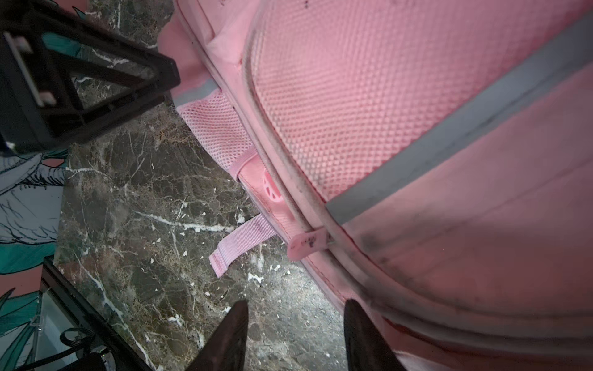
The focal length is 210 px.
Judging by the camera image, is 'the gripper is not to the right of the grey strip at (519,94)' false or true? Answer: true
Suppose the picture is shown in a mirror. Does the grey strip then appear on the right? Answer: no
